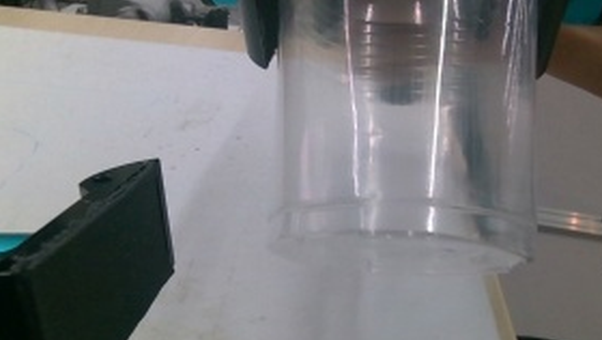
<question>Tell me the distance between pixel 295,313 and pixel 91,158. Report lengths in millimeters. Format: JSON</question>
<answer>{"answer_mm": 194}</answer>
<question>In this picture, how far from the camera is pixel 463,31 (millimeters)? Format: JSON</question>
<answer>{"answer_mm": 104}</answer>
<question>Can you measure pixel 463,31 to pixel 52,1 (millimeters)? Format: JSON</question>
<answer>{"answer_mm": 2692}</answer>
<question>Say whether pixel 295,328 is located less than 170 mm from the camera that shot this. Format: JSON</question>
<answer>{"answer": false}</answer>
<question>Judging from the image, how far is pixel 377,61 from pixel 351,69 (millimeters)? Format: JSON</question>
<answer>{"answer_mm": 6}</answer>
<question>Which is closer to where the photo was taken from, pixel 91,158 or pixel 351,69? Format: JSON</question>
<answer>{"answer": "pixel 351,69"}</answer>
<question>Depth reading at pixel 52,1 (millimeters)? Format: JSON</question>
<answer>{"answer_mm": 2370}</answer>
